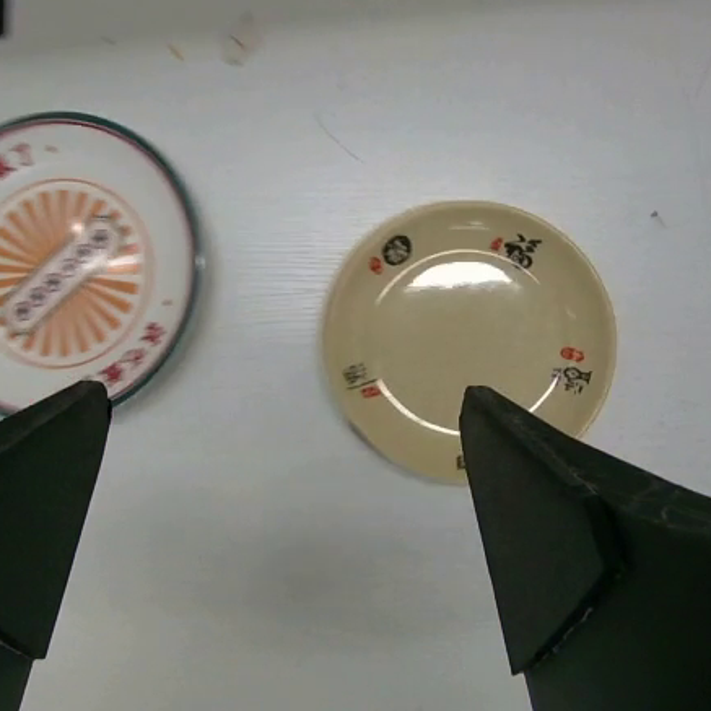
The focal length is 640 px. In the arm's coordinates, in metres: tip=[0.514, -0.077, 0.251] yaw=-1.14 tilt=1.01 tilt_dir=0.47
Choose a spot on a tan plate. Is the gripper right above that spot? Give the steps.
Tan plate: at (466, 295)
Spot straight below the gripper: (321, 404)
Offset right in the picture ≈ 0.084 m
Offset up in the picture ≈ 0.063 m
Picture right, in the arm's axes = (cos(yaw), sin(yaw)) = (cos(-1.14), sin(-1.14)) = (0.418, -0.909)
Picture up, in the arm's axes = (-sin(yaw), cos(yaw)) = (0.909, 0.418)
Move = offset right * picture right + offset up * picture up = 0.084 * (0.418, -0.909) + 0.063 * (0.909, 0.418) = (0.092, -0.050) m
New position = tip + move = (0.514, -0.077) + (0.092, -0.050) = (0.606, -0.127) m
Length of the move = sqrt(0.092^2 + (-0.050)^2) = 0.105 m
Lined up (within 0.02 m)? 0.105 >= 0.02, so no
